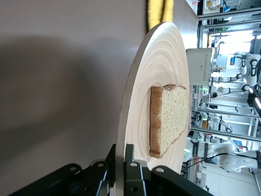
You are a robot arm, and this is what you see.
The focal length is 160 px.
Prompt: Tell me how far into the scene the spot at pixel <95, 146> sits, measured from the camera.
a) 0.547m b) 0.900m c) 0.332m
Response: c)

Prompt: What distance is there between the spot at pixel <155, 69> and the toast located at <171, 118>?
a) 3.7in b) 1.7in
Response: a)

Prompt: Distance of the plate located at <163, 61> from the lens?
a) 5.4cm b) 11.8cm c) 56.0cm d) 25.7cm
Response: d)

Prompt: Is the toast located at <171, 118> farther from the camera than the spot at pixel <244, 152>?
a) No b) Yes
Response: a)

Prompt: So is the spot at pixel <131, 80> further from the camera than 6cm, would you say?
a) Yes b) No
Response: a)

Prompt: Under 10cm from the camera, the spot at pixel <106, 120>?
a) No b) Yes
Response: a)

